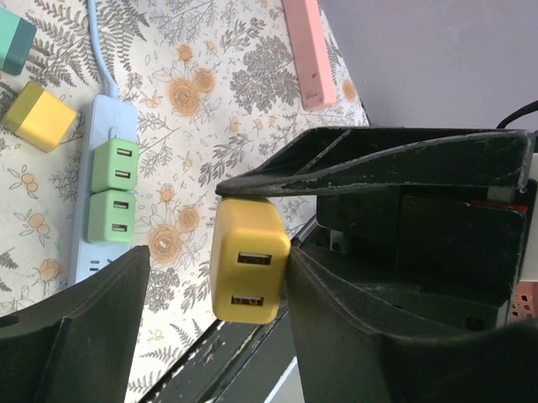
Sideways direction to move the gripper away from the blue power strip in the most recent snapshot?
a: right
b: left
a
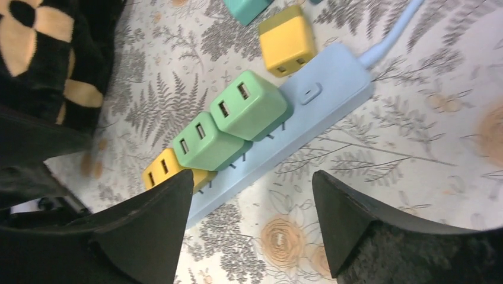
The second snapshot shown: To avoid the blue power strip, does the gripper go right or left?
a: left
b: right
a
